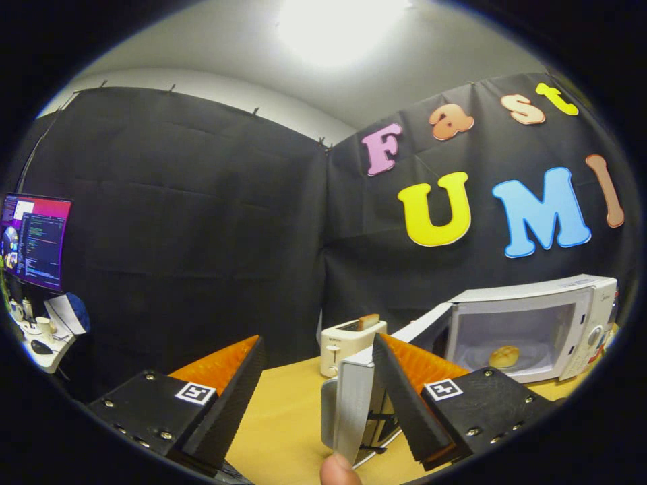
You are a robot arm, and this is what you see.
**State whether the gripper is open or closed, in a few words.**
It is open.

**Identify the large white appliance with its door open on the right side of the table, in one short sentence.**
It is a microwave oven.

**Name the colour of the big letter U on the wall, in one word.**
Yellow

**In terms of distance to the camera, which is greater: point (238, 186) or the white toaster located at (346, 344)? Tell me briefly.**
Probably point (238, 186).

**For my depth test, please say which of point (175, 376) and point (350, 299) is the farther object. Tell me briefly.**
point (350, 299)

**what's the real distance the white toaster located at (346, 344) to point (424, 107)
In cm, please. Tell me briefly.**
Just about 128.7 centimetres.

